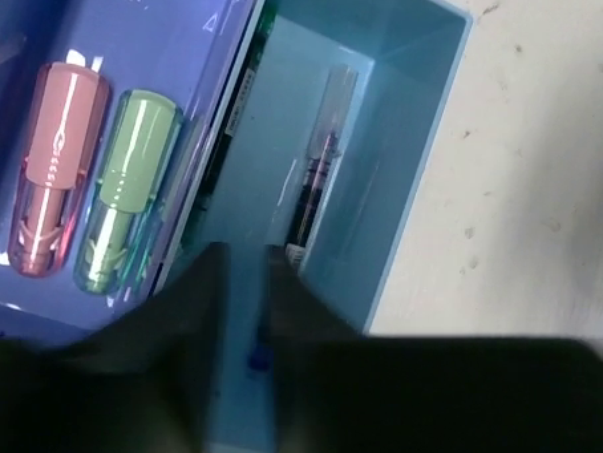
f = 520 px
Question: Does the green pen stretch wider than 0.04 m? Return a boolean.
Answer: False

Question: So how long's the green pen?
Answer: 0.084 m

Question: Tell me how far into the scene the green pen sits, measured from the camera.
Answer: 0.205 m

